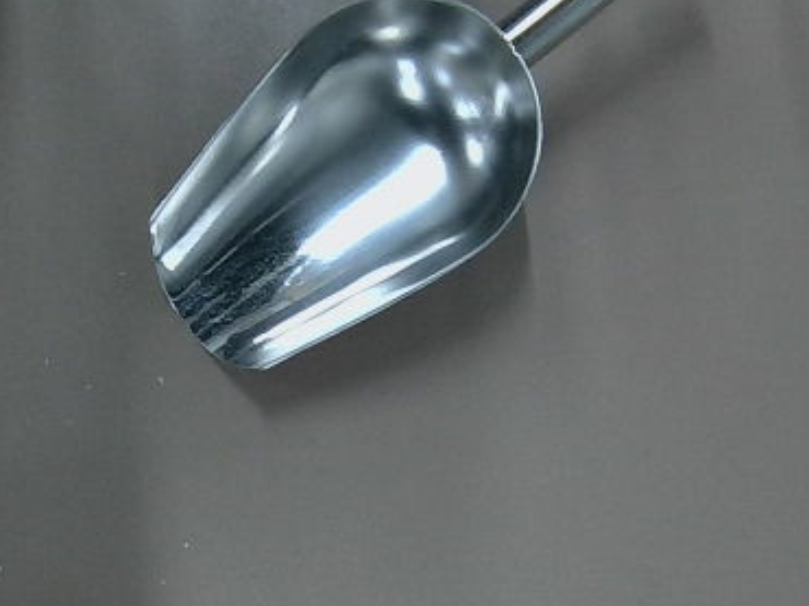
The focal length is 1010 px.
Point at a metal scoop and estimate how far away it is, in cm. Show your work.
Location: (382, 153)
Opposite edges: (346, 7), (527, 188)
Size in the image = √((527 − 346)² + (188 − 7)²) = 256 px
Actual size ≈ 8.9 cm
Distance = focal length × actual size ÷ size in the image = 1010 × 8.9 ÷ 256 = 35.1 cm
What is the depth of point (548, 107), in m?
0.382
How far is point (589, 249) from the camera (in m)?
0.378
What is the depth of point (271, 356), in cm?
36.7
